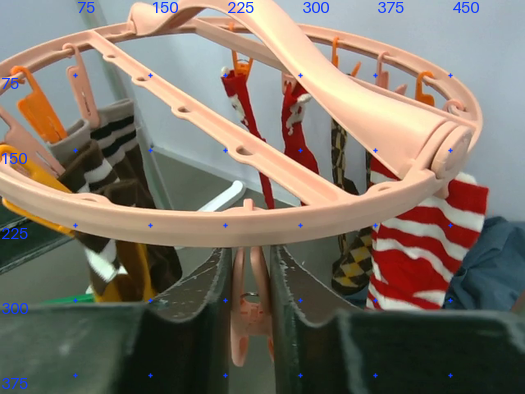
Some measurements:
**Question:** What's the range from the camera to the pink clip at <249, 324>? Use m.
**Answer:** 0.119 m.

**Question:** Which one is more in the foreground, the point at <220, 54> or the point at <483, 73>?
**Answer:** The point at <483, 73>.

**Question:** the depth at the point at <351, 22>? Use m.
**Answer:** 0.432 m.

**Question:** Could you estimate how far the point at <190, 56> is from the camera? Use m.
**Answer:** 0.644 m.

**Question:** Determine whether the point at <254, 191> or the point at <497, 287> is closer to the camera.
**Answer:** The point at <497, 287>.

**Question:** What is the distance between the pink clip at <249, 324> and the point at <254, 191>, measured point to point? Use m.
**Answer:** 0.621 m.

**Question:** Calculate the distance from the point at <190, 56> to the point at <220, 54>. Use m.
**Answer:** 0.085 m.

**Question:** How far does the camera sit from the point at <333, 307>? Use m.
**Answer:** 0.072 m.

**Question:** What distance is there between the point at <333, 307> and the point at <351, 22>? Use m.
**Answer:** 0.459 m.

